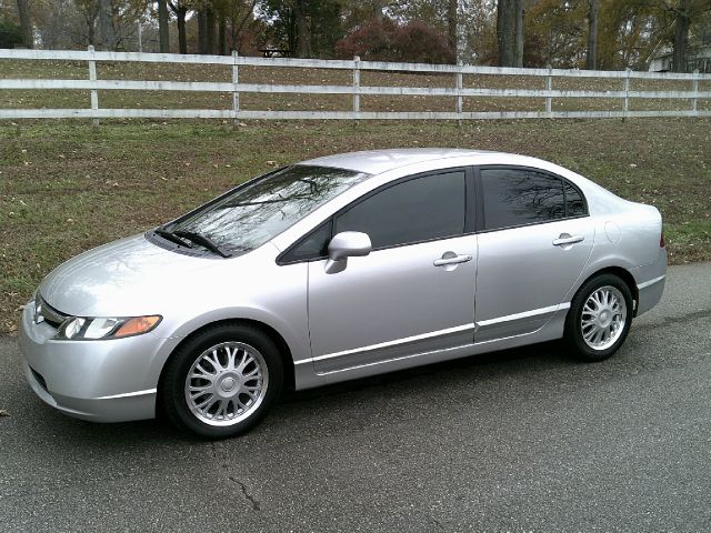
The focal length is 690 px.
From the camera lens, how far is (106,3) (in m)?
22.7

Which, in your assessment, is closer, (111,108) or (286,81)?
(111,108)

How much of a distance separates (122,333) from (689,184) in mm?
11122

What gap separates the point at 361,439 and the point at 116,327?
1.47 m

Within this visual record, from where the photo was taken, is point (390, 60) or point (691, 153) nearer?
point (691, 153)

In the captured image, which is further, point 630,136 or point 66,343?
point 630,136

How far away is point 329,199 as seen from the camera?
13.9 ft

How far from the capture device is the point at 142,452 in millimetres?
3727

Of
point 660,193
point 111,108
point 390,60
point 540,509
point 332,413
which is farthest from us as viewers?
point 390,60

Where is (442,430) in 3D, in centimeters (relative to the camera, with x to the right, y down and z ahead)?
(51, 95, 402)

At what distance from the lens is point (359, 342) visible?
4145 mm

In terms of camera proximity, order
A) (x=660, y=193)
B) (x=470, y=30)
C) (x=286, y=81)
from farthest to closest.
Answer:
1. (x=470, y=30)
2. (x=286, y=81)
3. (x=660, y=193)

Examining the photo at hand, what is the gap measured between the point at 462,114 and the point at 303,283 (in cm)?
1212

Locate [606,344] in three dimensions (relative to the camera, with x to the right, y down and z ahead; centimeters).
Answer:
(188, 59, 518)

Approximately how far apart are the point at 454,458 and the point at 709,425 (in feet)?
5.29

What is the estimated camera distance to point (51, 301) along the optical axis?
3.87 meters

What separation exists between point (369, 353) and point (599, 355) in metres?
1.97

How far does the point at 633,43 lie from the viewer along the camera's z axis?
159 feet

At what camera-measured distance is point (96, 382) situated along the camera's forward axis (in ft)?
11.5

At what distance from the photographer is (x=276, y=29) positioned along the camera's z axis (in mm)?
44031

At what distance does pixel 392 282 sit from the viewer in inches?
165

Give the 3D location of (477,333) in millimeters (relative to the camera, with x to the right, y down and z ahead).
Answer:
(806, 446, 4578)

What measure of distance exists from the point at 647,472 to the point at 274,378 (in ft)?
6.71
